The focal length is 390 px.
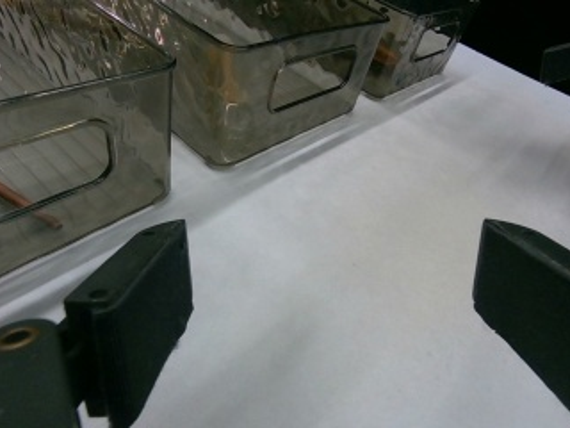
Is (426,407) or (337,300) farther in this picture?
(337,300)

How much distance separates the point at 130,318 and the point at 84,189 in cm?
11.4

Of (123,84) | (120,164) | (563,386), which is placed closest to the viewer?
(563,386)

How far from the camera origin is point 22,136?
13.0cm

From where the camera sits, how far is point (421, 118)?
0.341 metres

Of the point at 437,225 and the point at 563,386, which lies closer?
the point at 563,386

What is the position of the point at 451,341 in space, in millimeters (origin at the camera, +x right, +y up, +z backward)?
(80, -61, -182)

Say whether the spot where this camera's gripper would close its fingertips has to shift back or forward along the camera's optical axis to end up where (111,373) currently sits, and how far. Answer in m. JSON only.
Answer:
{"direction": "back", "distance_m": 0.046}

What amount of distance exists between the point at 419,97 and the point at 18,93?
32.6cm

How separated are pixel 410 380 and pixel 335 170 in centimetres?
14.1

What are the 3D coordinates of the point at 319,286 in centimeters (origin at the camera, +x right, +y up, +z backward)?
(1.7, -3.6, -19.0)

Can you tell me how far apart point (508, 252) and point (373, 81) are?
0.287 metres

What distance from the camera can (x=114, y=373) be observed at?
6.6 cm

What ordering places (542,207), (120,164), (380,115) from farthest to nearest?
1. (380,115)
2. (542,207)
3. (120,164)

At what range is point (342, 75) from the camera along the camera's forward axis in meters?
0.303

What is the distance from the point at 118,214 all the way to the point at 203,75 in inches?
3.25

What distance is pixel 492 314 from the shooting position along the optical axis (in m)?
0.090

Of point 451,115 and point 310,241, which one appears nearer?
point 310,241

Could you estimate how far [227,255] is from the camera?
192 mm

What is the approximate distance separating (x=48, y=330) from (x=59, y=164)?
0.172 meters

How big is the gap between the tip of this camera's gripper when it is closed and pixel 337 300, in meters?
0.083

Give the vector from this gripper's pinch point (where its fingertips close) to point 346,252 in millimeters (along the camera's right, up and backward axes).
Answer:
(18, -14, -98)

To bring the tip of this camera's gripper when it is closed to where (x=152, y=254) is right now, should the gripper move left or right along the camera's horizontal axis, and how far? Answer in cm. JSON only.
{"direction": "left", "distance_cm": 4.3}

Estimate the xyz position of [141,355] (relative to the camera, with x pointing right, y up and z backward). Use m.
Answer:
(-0.027, -0.027, -0.073)

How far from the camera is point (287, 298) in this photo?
182 millimetres

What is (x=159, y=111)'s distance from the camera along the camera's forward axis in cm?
16.9

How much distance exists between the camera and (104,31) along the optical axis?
19.0 cm
